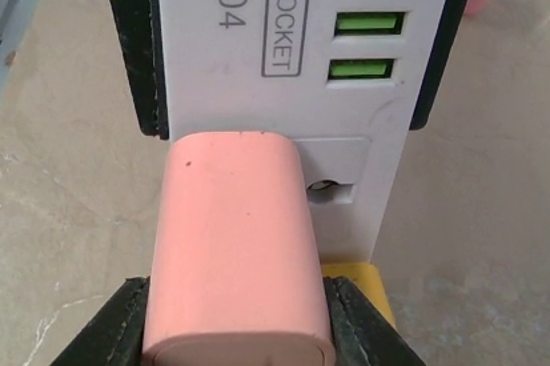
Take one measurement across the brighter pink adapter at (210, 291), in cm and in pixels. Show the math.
Actual span ≈ 2.5 cm
Opposite edges: (149, 291), (322, 291)
Span in pixels = 322 - 149 = 173 px
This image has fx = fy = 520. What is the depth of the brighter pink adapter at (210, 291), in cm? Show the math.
Depth = focal length · actual span / span in pixels = 520 · 2.5 / 173 = 7.5 cm
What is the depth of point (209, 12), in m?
0.090
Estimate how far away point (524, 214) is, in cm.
37.3
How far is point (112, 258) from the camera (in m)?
0.308
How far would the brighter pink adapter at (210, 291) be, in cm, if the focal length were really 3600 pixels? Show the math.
Depth = focal length · actual span / span in pixels = 3600 · 2.5 / 173 = 52.0 cm
